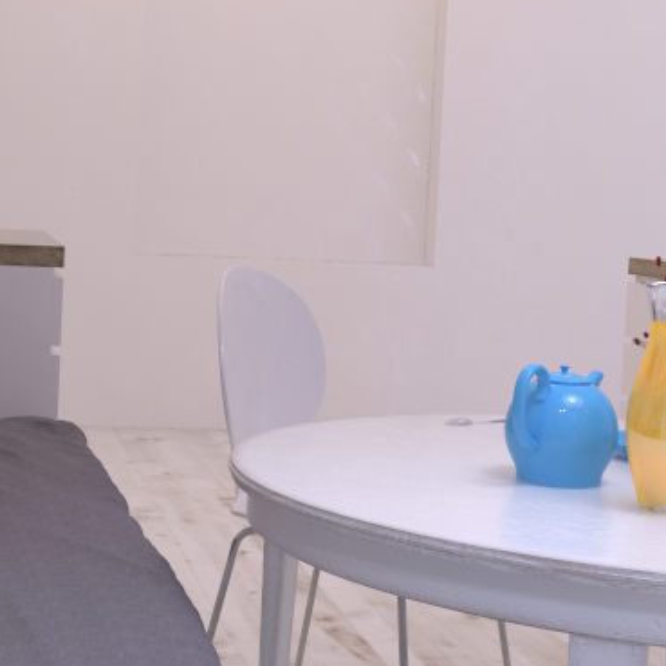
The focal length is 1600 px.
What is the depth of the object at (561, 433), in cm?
201.3
